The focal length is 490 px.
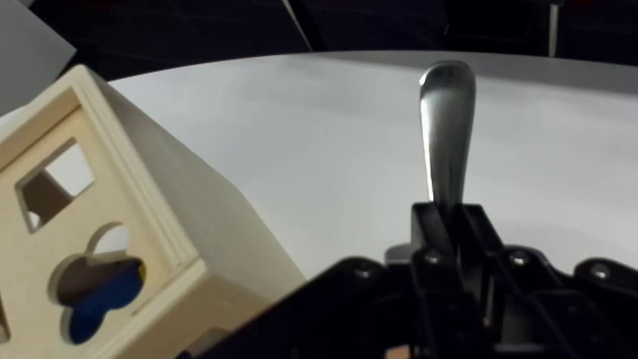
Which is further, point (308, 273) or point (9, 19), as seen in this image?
point (9, 19)

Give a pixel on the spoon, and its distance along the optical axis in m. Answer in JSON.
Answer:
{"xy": [448, 122], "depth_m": 0.169}

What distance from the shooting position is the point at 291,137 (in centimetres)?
35.0

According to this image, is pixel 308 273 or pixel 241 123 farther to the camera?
pixel 241 123

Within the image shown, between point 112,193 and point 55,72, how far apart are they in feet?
5.559

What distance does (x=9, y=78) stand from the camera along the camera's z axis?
5.064 ft

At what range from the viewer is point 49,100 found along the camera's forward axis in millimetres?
231

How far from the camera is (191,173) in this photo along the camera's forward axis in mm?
252

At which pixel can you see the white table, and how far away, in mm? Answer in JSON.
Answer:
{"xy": [594, 174], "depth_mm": 261}

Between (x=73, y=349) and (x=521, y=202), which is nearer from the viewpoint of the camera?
(x=73, y=349)

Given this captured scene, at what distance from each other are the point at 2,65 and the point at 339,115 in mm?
1538

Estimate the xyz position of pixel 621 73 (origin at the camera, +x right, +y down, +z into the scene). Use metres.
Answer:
(0.182, -0.064, 0.282)

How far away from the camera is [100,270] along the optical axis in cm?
20.1

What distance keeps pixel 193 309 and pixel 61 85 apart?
13.4 centimetres

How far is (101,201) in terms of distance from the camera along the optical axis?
0.668ft

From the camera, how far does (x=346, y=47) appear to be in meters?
1.374

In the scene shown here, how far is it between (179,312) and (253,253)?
2.77 inches

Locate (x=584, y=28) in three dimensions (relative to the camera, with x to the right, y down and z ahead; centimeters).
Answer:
(63.0, -35.9, 111.9)

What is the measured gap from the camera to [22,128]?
231 mm
